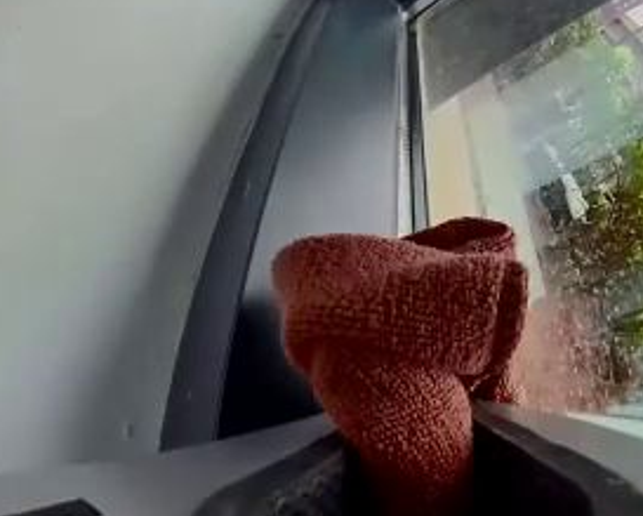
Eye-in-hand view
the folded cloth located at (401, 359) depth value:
0.078 m.
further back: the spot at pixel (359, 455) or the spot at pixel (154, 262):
The spot at pixel (154, 262).
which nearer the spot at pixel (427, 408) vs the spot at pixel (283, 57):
The spot at pixel (427, 408).
